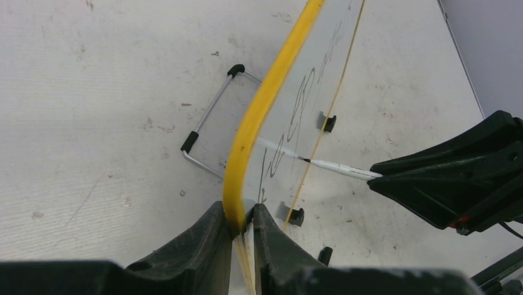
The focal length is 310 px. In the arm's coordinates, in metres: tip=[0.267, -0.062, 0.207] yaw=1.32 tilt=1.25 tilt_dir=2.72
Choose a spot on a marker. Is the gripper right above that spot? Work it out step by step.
Marker: pixel (366, 175)
Where the gripper would land: (158, 243)
Gap right in the image ≈ 0.170 m
Gap up in the image ≈ 0.065 m
Image right, in the arm's axes = (cos(yaw), sin(yaw)) = (cos(1.32), sin(1.32)) = (0.248, 0.969)
Image up, in the arm's axes = (-sin(yaw), cos(yaw)) = (-0.969, 0.248)
Move = gap right × image right + gap up × image up = 0.170 × (0.248, 0.969) + 0.065 × (-0.969, 0.248) = (-0.021, 0.181) m
Target = tip + move = (0.267, -0.062) + (-0.021, 0.181) = (0.246, 0.119) m
Length of the move = √((-0.021)² + 0.181²) = 0.182 m
Lined up (within 0.02 m)? 0.182 ≥ 0.02, so no
